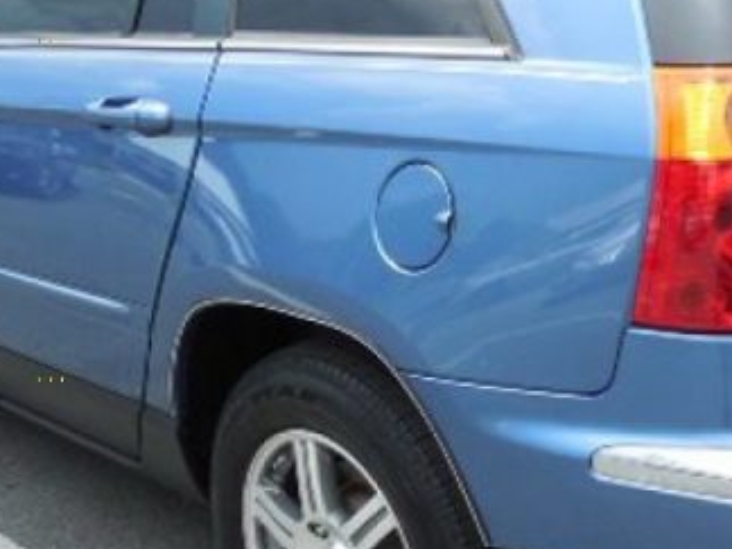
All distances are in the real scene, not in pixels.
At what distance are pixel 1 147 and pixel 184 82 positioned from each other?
0.71 metres

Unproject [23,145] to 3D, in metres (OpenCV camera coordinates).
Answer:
(-0.75, -0.28, 3.05)

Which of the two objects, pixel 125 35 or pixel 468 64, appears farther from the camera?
pixel 125 35

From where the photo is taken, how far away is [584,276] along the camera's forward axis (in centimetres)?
191

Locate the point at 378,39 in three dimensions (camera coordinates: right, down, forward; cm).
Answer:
(2, -40, 231)

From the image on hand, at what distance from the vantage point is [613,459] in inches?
75.1

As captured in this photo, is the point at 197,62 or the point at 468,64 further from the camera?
the point at 197,62

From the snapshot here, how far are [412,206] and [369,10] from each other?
0.43m

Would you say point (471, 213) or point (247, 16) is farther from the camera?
point (247, 16)

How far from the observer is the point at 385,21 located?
2.31 metres

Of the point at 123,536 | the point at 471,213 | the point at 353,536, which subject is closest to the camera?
the point at 471,213

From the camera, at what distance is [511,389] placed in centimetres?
201

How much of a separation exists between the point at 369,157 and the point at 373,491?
63cm

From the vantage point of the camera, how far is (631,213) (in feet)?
6.11

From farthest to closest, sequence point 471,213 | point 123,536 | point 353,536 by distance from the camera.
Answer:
point 123,536, point 353,536, point 471,213

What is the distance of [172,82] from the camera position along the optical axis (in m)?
2.64

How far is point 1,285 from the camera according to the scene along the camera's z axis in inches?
128

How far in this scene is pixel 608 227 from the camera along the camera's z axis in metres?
1.88

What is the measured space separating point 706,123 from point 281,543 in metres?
1.27

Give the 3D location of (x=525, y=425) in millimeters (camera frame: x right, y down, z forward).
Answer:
(239, 227, 2008)

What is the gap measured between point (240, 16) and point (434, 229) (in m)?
0.74

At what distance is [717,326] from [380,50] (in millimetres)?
791

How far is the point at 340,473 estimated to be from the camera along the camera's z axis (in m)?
2.53
